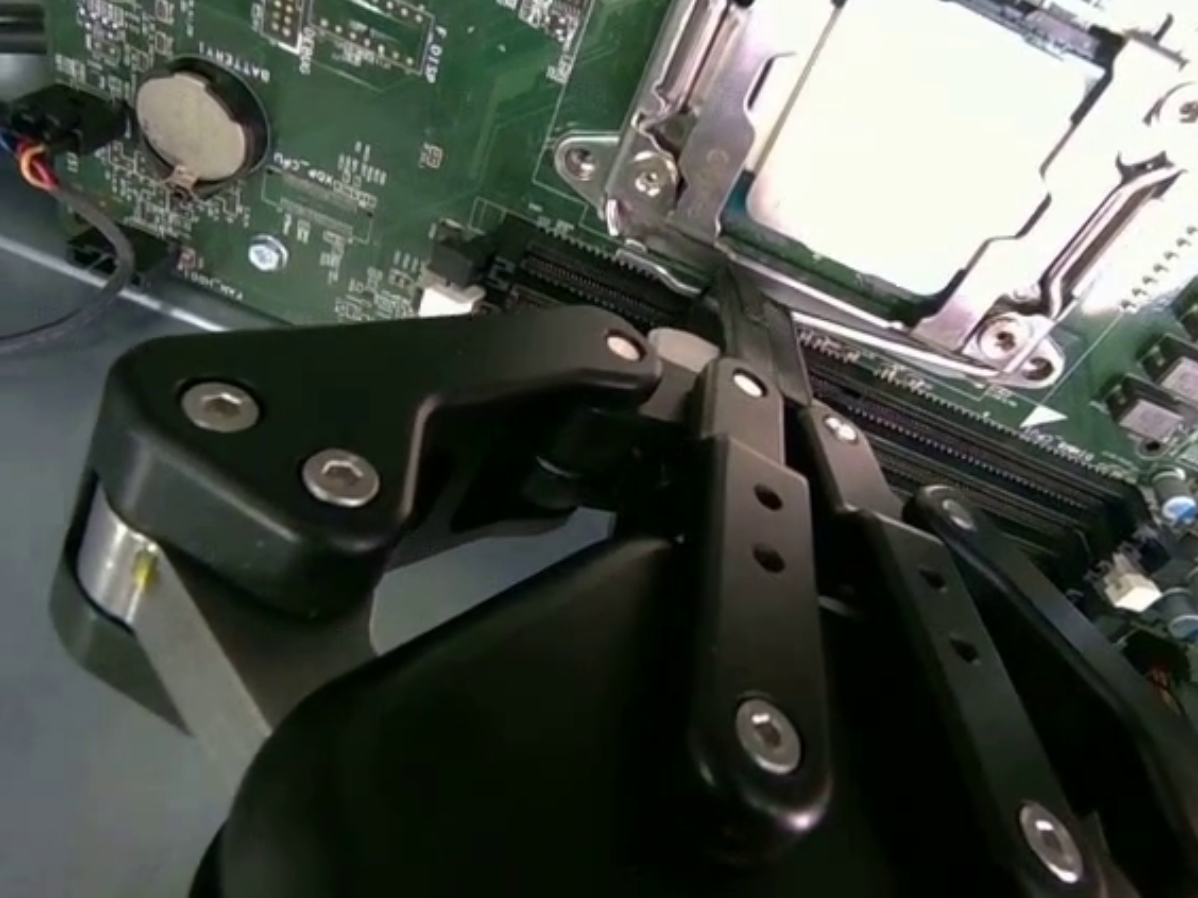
Input: Facing the same way as the lens, would the green motherboard at pixel (402, 28) be off to your right or left?
Output: left
Input: If someone pokes the left side of the metal bracket at pixel (676, 115) from the camera's perspective, does it slide closer or farther with respect to the cpu at pixel (931, 122)?
Output: closer
Input: If the picture were rotated 90 degrees to the right, would the metal bracket at pixel (676, 115) sit above or below the cpu at pixel (931, 122)?
Output: above
